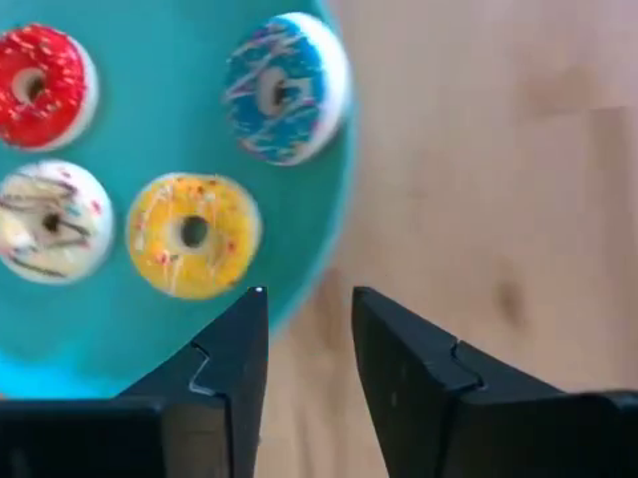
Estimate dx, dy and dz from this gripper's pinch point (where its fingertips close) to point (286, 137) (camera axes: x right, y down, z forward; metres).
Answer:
(-0.011, -0.052, 0.034)

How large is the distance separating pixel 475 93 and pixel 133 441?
0.557 ft

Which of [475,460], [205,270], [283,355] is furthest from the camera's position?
[283,355]

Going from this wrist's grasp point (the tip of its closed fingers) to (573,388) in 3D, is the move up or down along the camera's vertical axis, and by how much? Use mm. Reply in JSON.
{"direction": "down", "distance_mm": 36}

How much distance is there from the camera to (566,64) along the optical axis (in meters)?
0.167

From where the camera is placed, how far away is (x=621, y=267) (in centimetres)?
16.6

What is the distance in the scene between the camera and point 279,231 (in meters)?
0.162

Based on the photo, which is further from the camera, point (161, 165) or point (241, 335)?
point (161, 165)

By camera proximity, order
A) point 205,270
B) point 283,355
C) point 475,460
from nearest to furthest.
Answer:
point 475,460
point 205,270
point 283,355

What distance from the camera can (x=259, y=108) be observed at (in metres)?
0.148

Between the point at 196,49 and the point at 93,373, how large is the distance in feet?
0.437

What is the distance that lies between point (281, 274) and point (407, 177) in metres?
0.061

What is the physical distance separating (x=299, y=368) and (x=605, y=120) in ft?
0.477

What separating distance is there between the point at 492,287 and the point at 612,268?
42 millimetres

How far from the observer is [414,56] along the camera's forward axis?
170mm

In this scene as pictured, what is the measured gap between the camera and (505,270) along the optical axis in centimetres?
16.7

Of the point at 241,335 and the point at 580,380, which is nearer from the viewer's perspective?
the point at 241,335

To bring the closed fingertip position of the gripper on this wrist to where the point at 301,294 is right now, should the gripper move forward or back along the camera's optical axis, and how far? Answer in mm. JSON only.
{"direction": "forward", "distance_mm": 37}

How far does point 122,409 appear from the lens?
0.106 ft

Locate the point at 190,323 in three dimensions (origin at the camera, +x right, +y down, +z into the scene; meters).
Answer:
(-0.050, 0.033, 0.165)

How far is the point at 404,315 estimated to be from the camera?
90mm

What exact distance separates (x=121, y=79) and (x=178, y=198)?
6.3cm

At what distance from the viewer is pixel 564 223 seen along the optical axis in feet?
0.547

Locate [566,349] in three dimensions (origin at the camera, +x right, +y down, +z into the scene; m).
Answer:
(0.089, 0.040, 0.166)

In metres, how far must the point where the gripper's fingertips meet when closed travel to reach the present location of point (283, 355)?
0.067

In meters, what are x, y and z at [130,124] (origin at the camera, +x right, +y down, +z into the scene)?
(-0.076, -0.047, 0.169)
